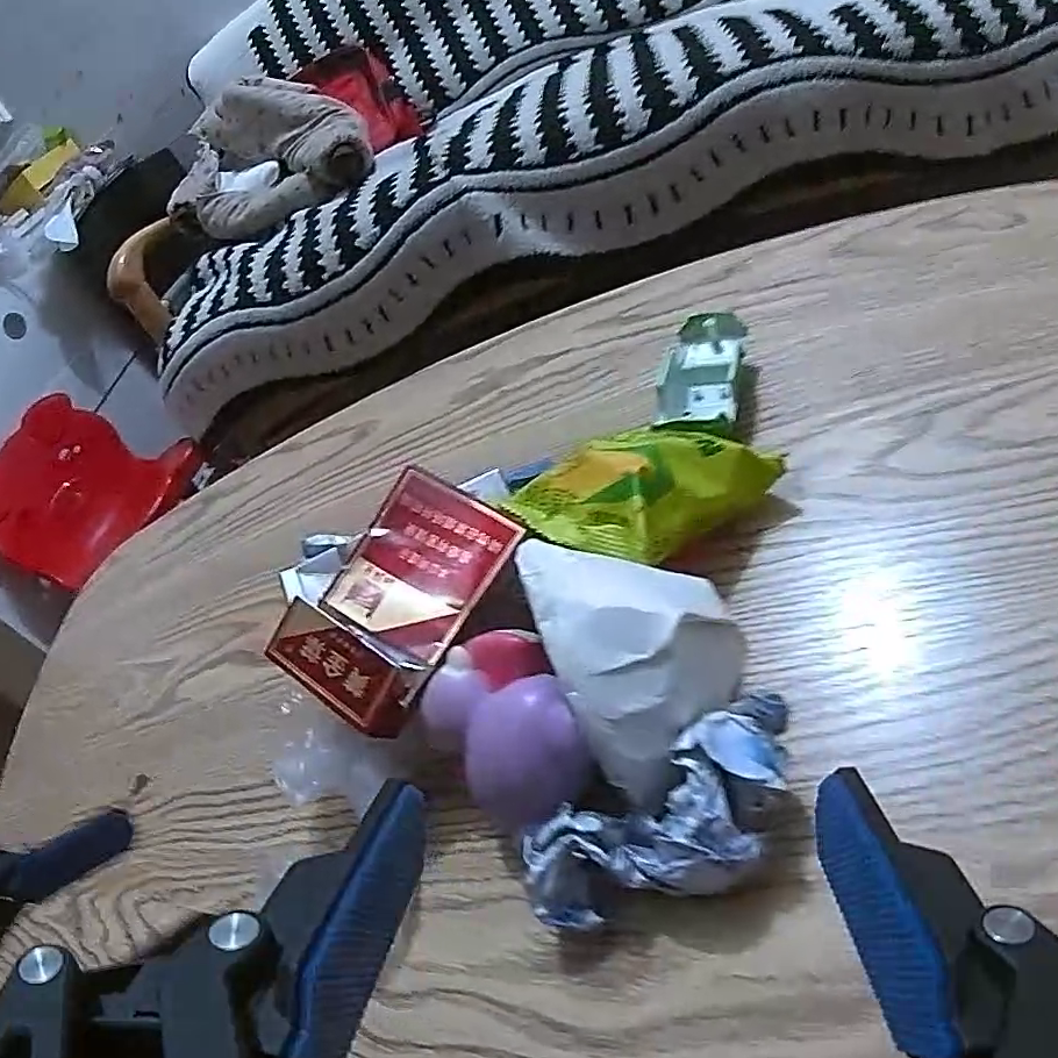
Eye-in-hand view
Quick question, how long is the box seen at (363, 648) in mm? A rough figure will do.
=> 89
